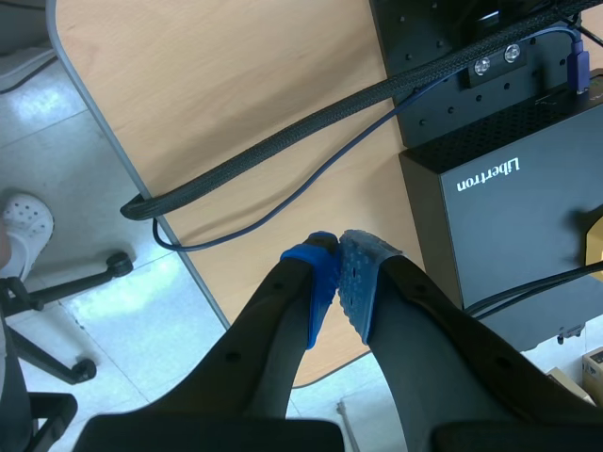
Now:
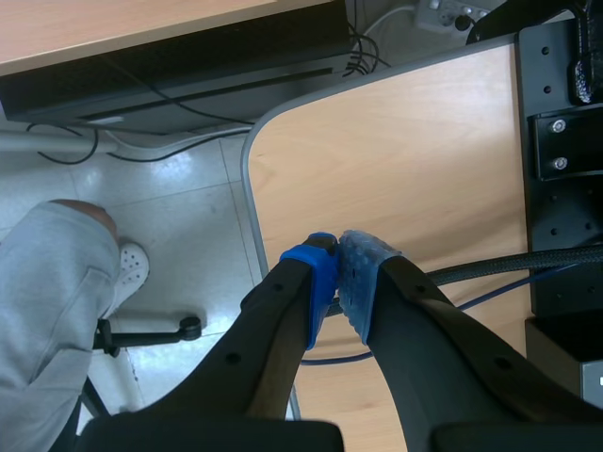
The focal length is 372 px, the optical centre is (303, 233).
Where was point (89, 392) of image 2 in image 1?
[35, 352]
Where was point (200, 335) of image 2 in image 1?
[132, 268]
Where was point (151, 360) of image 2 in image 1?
[90, 305]
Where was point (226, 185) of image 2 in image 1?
hidden
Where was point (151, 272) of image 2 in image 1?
[56, 219]
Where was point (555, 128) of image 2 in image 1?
out of view
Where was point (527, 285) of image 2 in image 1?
[394, 118]
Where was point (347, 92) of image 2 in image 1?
out of view
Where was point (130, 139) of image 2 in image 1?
out of view
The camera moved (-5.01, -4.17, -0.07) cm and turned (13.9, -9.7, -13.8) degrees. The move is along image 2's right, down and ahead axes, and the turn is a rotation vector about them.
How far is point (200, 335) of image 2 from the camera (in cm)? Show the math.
Match in image 1: (132, 268)
Lens distortion: small
With the camera's turn undone = (132, 268) rotated by (-13.9, 9.7, 13.8) degrees = (184, 323)
Parallax in x = 184 − 200 = -16 px
Pixels from centre = 184 − 303 = -119 px
Depth = (focal length × move right − pixels from centre × move ahead) / parallax = (372 × (-5.01) − (-119) × (-0.07)) / (-16) = (-1863.72 − 8.33) / (-16) = -1872.05 / (-16) = 117.0 cm
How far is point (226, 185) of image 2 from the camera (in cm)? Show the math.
Match in image 1: hidden, so can't triangulate
Estimated depth ≈ 111.1 cm
